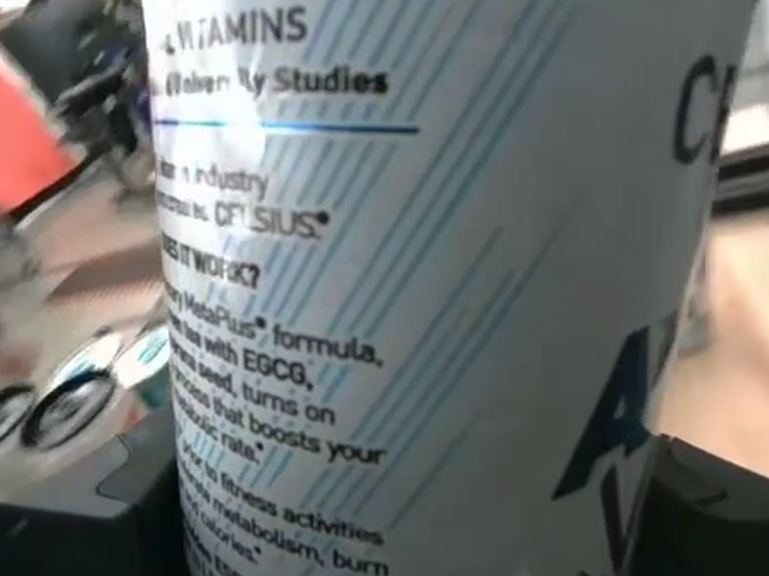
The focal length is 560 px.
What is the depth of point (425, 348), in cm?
4.7
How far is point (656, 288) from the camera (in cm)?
5.0
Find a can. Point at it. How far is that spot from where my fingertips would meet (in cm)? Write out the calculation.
Where the fingertips would meet: pixel (376, 391), depth ≈ 11.0 cm
Can: pixel (441, 136), depth ≈ 4.3 cm
Forward = object depth - fingertip depth = 4.3 - 11.0 = -6.7 cm
Right of the fingertips ≈ -0.1 cm
Down from the fingertips ≈ -3.1 cm
Total distance = √(forward² + right² + down²) = √((-6.7)² + (-0.1)² + (-3.1)²) = 7.4 cm
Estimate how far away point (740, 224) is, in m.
0.462
